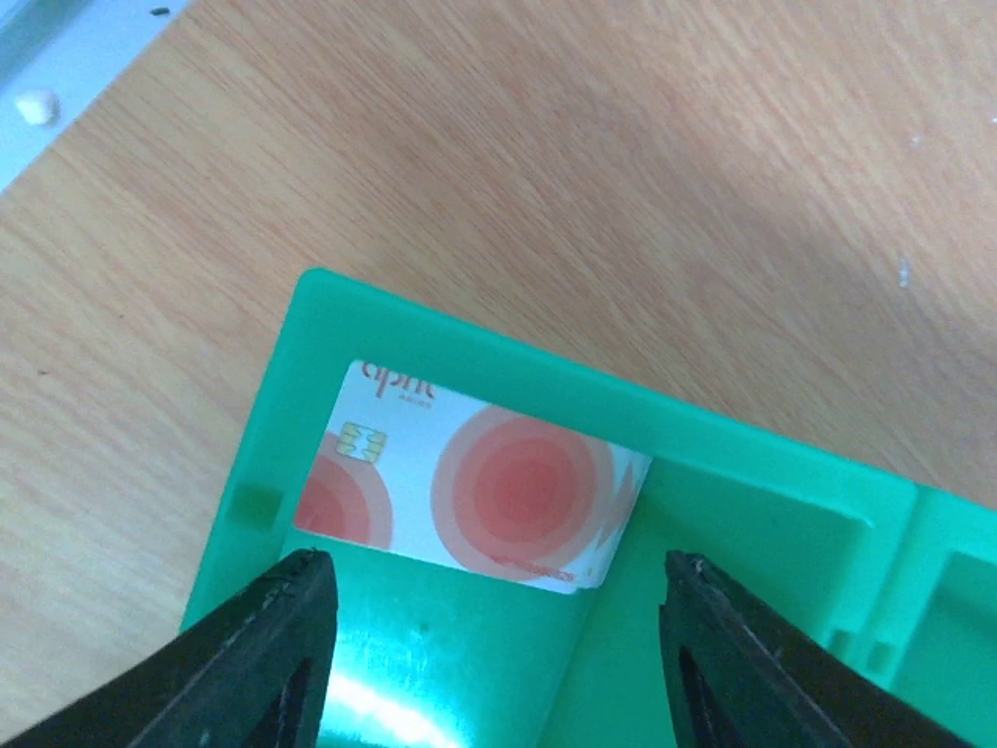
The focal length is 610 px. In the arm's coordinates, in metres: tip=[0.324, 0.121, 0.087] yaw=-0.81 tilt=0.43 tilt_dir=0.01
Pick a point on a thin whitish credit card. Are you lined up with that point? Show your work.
Thin whitish credit card: at (430, 474)
Going straight down, the gripper lands at: (420, 458)
Offset right in the picture ~ 0.003 m
Offset up in the picture ~ -0.004 m
Picture right, in the arm's axes = (cos(yaw), sin(yaw)) = (cos(-0.81), sin(-0.81)) = (0.689, -0.724)
Picture up, in the arm's axes = (-sin(yaw), cos(yaw)) = (0.724, 0.689)
Move = offset right * picture right + offset up * picture up = 0.003 * (0.689, -0.724) + (-0.004) * (0.724, 0.689) = (-0.001, -0.005) m
Goal = tip + move = (0.324, 0.121) + (-0.001, -0.005) = (0.323, 0.116) m
Distance to move = sqrt((-0.001)**2 + (-0.005)**2) = 0.005 m
Lined up (within 0.02 m)? 0.005 < 0.02, so yes
